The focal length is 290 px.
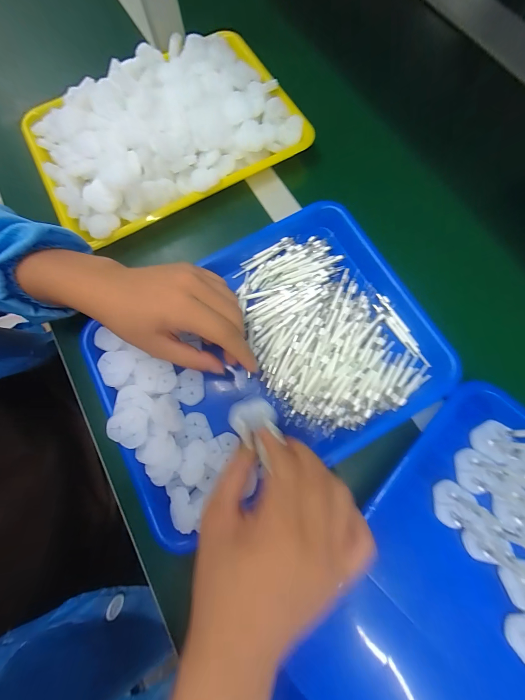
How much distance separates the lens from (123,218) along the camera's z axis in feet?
1.101

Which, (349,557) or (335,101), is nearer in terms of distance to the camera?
(349,557)

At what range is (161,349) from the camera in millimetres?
252

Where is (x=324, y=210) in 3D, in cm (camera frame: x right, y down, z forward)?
(7.3, -16.7, 32.6)

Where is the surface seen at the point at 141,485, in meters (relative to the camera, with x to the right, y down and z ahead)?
(-0.113, 0.123, 0.280)

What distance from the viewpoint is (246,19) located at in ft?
1.724

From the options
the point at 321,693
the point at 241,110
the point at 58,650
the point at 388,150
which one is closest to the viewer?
the point at 58,650

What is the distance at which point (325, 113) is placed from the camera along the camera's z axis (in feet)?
2.729

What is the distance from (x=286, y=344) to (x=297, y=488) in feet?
0.476

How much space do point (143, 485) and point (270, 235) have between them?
0.292 metres

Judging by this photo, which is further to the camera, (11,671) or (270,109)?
(270,109)

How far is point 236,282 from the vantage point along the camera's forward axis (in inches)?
13.31

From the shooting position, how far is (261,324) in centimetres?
32.0

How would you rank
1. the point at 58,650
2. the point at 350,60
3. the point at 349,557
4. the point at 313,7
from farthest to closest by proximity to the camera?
the point at 350,60 > the point at 313,7 > the point at 58,650 > the point at 349,557

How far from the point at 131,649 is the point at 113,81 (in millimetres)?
620

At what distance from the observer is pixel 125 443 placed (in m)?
0.276

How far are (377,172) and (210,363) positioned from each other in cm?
109.9

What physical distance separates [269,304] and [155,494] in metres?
0.219

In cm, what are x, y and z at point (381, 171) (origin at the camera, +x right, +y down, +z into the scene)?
(43.6, -65.9, 99.8)

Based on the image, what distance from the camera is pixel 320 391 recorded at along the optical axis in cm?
29.2

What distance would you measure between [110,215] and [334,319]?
285mm

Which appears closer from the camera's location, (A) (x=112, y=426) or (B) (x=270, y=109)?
(A) (x=112, y=426)

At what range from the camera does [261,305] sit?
32.0 cm
